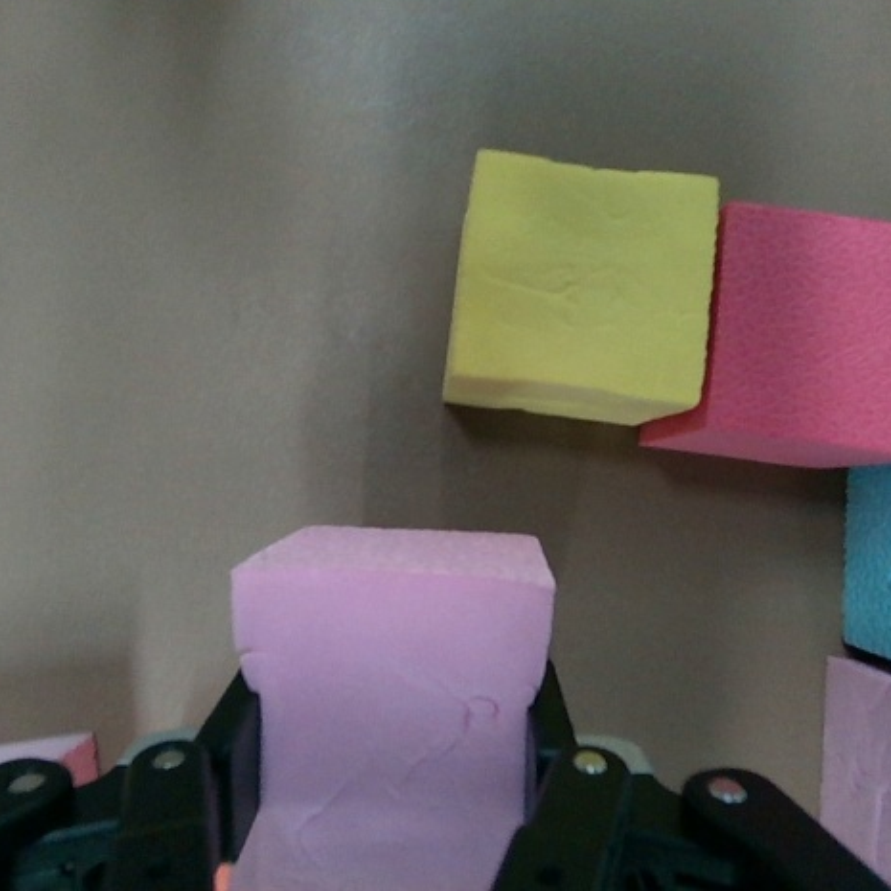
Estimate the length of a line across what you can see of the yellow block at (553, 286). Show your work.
Real size ≈ 6.3 cm
Endpoints: (459, 275), (708, 305)
Apparent size = √((708 − 459)² + (305 − 275)²) = 251 px
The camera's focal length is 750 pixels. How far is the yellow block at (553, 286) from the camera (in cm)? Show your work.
Distance = focal length × real size / apparent size = 750 × 6.3 / 251 = 18.8 cm
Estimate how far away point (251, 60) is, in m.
0.25
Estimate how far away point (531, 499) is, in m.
0.24
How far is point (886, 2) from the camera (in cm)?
25.3
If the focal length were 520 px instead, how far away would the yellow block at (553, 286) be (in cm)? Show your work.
Distance = focal length × real size / apparent size = 520 × 6.3 / 251 = 13.1 cm
